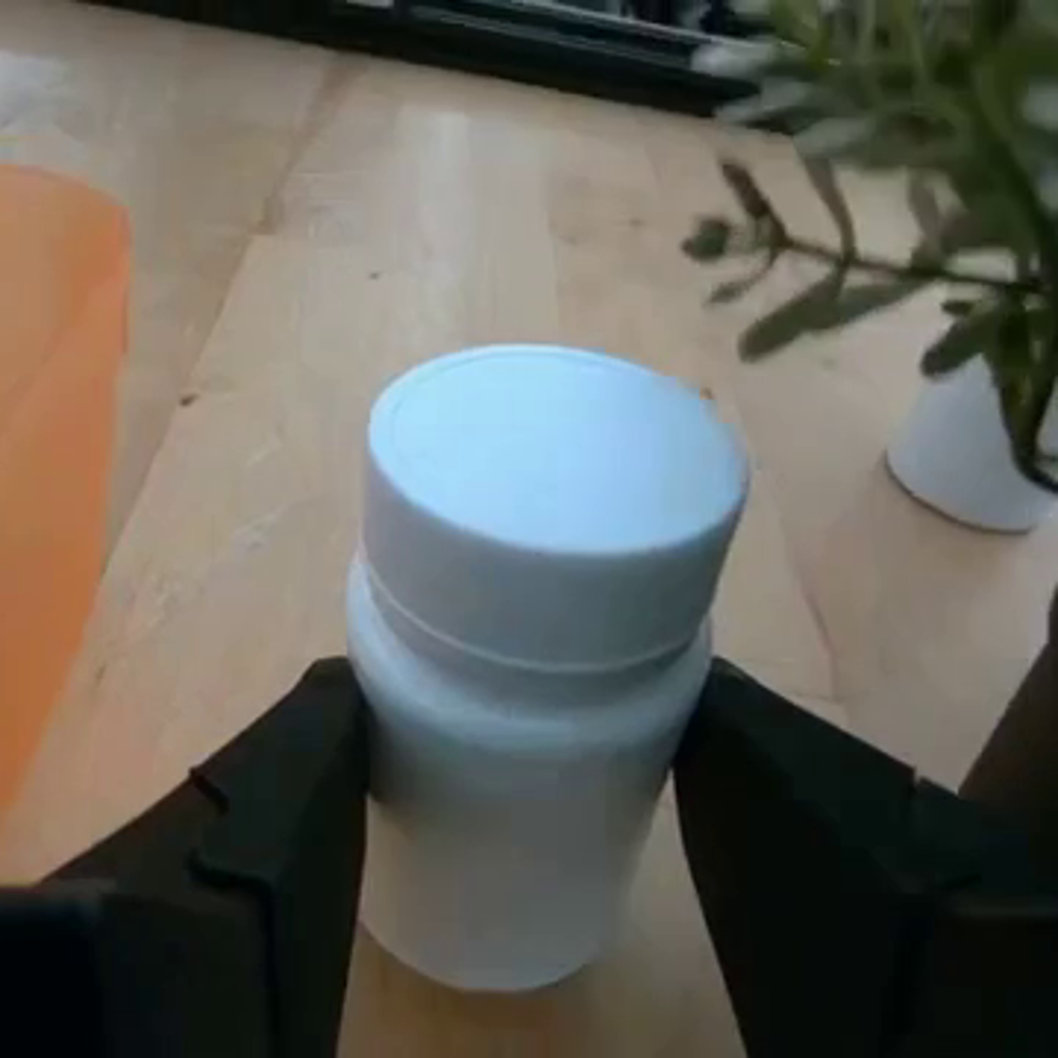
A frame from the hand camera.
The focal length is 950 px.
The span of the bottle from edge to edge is 0.03 m.
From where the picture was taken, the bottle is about 0.09 m away.
